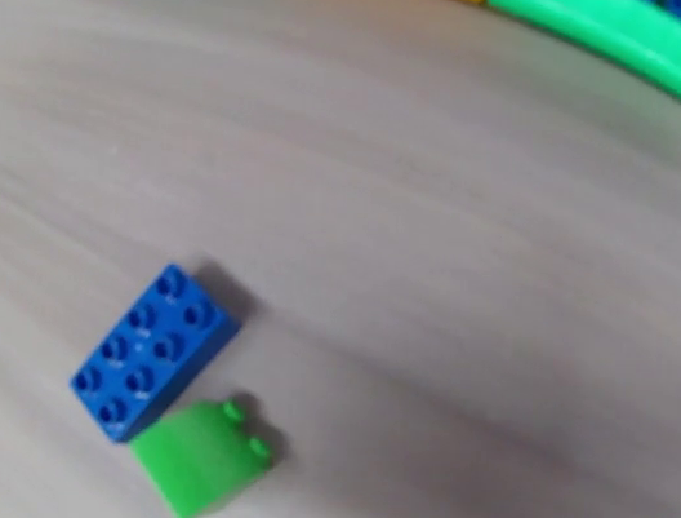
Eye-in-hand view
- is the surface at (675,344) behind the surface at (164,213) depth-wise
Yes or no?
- No.
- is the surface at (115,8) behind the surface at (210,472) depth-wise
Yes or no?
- Yes.
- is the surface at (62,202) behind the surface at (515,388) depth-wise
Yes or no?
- Yes.
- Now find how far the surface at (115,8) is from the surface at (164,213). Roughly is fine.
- 6in.
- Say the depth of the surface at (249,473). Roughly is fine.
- 7in.
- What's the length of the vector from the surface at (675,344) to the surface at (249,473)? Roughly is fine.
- 6in.
